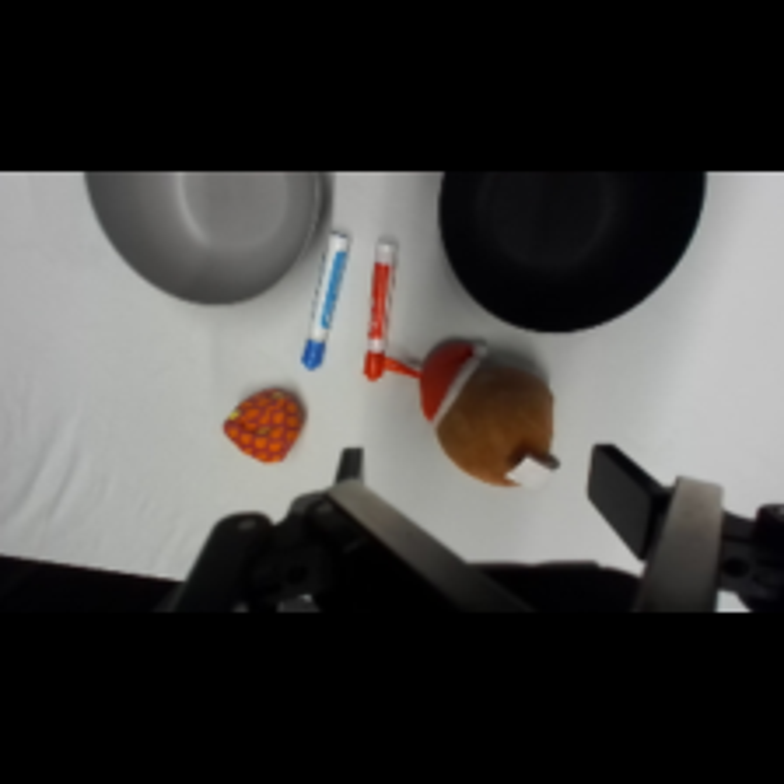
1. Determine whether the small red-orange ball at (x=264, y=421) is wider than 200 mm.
No
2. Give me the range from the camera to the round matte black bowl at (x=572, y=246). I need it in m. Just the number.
0.354
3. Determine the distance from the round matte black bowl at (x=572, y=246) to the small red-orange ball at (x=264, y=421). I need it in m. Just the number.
0.309
